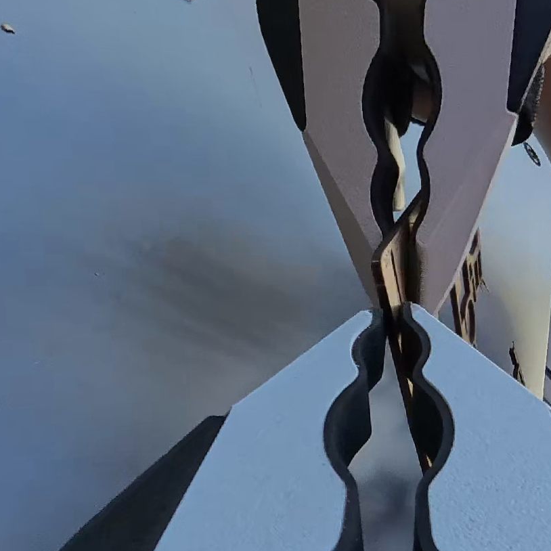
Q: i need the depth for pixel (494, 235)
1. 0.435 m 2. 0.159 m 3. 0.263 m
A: 1
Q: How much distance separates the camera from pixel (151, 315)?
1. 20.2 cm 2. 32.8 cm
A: 1
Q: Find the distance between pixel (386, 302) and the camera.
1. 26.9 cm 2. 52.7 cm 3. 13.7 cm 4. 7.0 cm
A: 3
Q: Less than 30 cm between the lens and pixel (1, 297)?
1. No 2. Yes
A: 2
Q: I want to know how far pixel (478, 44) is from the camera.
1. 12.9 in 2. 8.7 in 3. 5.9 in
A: 3
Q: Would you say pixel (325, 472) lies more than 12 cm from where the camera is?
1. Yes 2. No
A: 2
